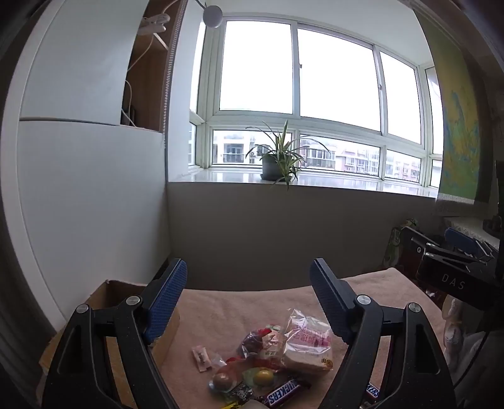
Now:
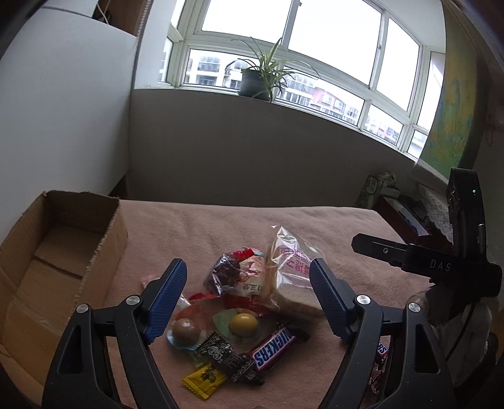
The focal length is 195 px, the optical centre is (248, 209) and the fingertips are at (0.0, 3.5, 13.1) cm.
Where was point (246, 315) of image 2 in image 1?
[266, 371]
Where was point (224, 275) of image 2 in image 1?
[250, 346]
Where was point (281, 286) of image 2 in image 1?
[289, 352]
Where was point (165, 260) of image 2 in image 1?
[209, 336]
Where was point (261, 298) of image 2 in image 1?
[277, 360]
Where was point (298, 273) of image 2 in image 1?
[303, 342]
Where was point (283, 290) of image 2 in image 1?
[290, 354]
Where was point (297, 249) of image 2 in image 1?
[305, 326]
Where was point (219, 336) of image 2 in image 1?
[245, 384]
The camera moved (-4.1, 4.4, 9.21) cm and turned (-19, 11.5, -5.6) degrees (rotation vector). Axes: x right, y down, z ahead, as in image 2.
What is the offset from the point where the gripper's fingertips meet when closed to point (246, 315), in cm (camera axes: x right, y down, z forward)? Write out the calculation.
In image 1: (266, 371)
Lens distortion: too large to triangulate
Depth: about 17.7 cm
Right of the camera: about -0.2 cm
Down from the camera: about 10.7 cm
From the fingertips = (right, down, depth) - fingertips = (-0.2, 10.7, 17.7) - (0.0, 3.5, 13.1) = (-0.2, 7.2, 4.6) cm
Between the fingers? no
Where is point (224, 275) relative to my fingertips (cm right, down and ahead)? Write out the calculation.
In image 1: (250, 346)
Lens distortion: large, but it mostly cancels out here
Without the rotation = (250, 346) rotated by (19, -11.5, 5.6) degrees = (204, 265)
Disparity in x = 204 - 224 = -20 px
Pixels from centre = 204 - 248 = -44 px
Depth = (focal length * move right - pixels from centre * move ahead) / disparity = (195 * (-4.1) - (-44) * 9.21) / (-20) = (-799.5 - (-405.24)) / (-20) = -394.26 / (-20) = 19.7 cm
Right of the camera: about -2.5 cm
Down from the camera: about 7.0 cm
From the fingertips = (right, down, depth) - fingertips = (-2.5, 7.0, 19.7) - (0.0, 3.5, 13.1) = (-2.5, 3.5, 6.6) cm
Between the fingers? no
